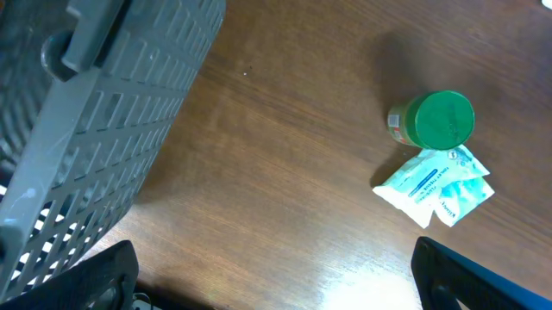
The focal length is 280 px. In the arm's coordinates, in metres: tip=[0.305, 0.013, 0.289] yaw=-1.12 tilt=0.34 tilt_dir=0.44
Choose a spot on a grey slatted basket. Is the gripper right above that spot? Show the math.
Grey slatted basket: pixel (95, 120)
Going straight down, the gripper lands at: (276, 155)
Error right in the image ≈ -0.111 m
Error up in the image ≈ 0.046 m
Image right, in the arm's axes = (cos(yaw), sin(yaw)) = (cos(-1.12), sin(-1.12)) = (0.436, -0.900)
Image up, in the arm's axes = (-sin(yaw), cos(yaw)) = (0.900, 0.436)
Move = error right * image right + error up * image up = -0.111 * (0.436, -0.900) + 0.046 * (0.900, 0.436) = (-0.007, 0.120) m
New position = tip + move = (0.305, 0.013) + (-0.007, 0.120) = (0.298, 0.133) m
Distance to move = sqrt((-0.007)^2 + 0.120^2) = 0.120 m
Lined up (within 0.02 m)? 0.120 >= 0.02, so no
